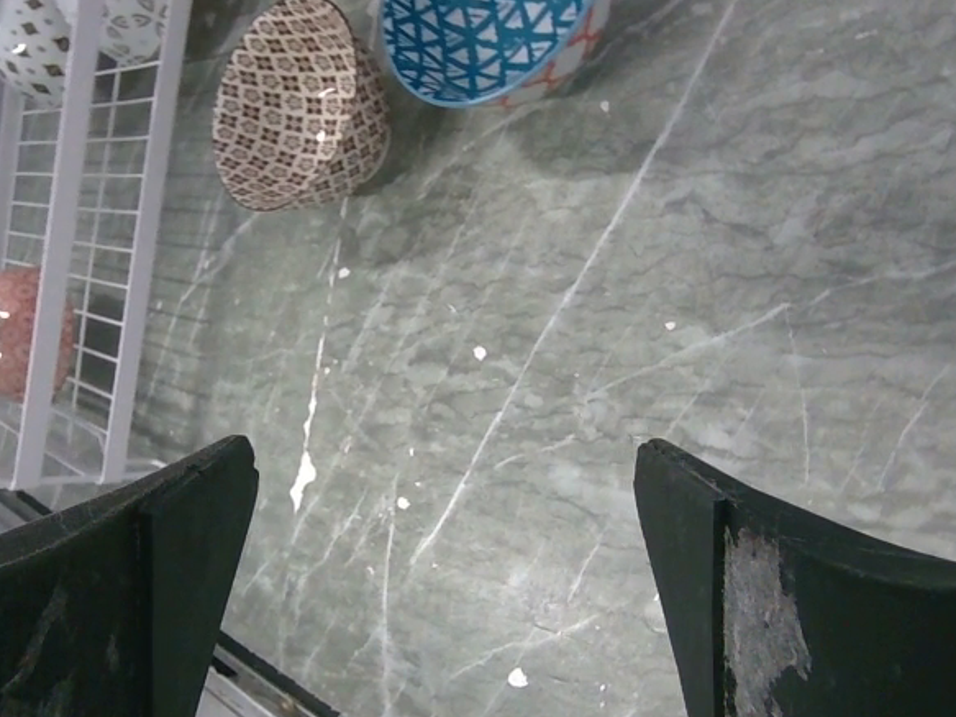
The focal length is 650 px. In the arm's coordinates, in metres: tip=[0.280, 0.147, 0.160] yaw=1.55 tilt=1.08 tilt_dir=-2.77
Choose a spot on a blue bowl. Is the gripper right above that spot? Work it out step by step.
Blue bowl: at (464, 41)
Going straight down, the gripper lands at: (671, 434)
Gap right in the picture ≈ -0.091 m
Gap up in the picture ≈ 0.195 m
Picture right, in the arm's axes = (cos(yaw), sin(yaw)) = (cos(1.55), sin(1.55)) = (0.021, 1.000)
Picture up, in the arm's axes = (-sin(yaw), cos(yaw)) = (-1.000, 0.021)
Move = gap right · picture right + gap up · picture up = -0.091 · (0.021, 1.000) + 0.195 · (-1.000, 0.021) = (-0.197, -0.087) m
New position = tip + move = (0.280, 0.147) + (-0.197, -0.087) = (0.083, 0.060) m
Distance to move = √((-0.197)² + (-0.087)²) = 0.215 m
Lined up (within 0.02 m)? 0.215 ≥ 0.02, so no
